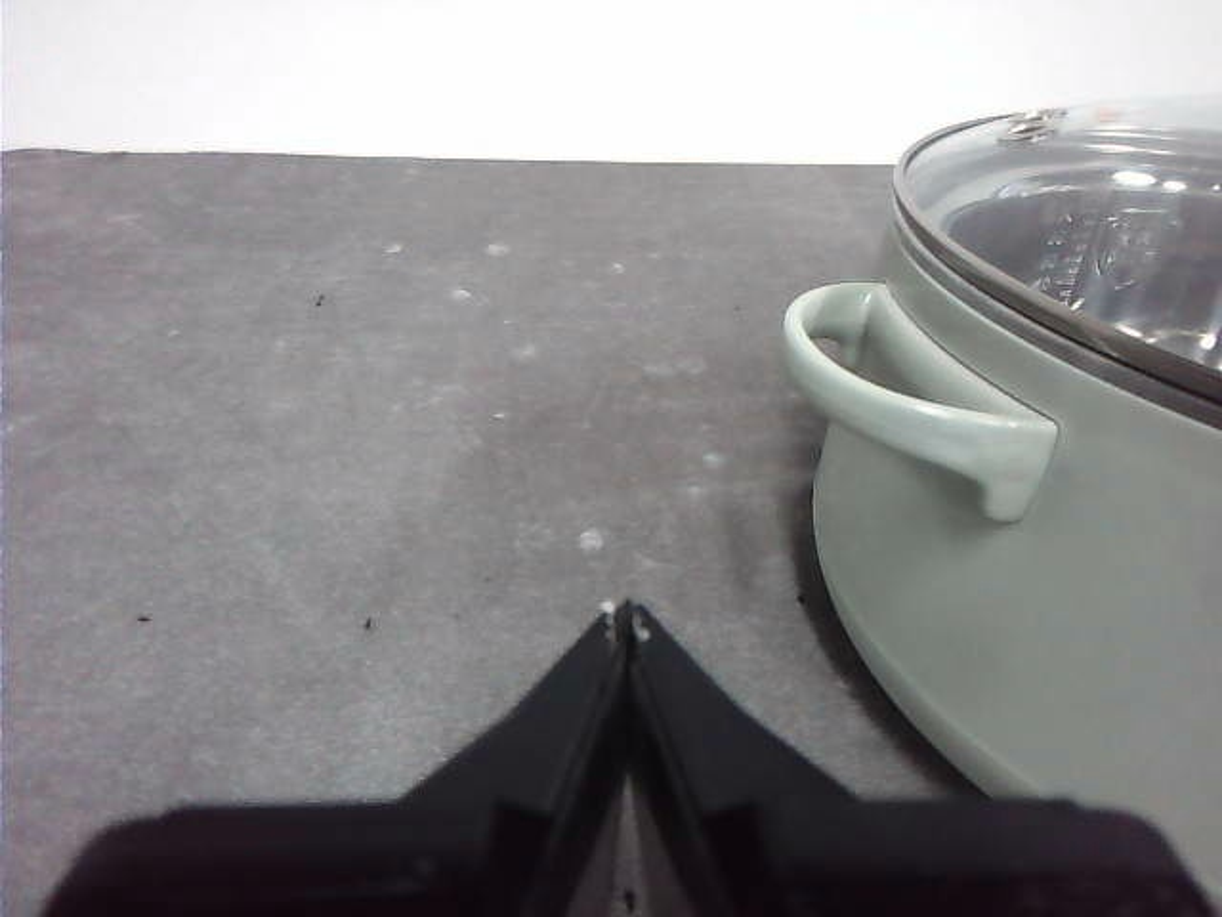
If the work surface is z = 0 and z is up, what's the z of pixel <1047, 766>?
It's 0.047 m up.

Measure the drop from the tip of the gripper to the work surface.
The drop is 0.117 m.

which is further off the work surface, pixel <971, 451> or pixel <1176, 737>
Pixel <971, 451> is higher.

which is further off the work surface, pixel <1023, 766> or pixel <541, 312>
Pixel <1023, 766> is higher.

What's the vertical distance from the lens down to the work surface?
The camera is at 0.212 m.

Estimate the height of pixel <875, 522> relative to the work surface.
It's 0.066 m up.

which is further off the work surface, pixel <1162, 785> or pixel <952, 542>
Pixel <952, 542> is higher.

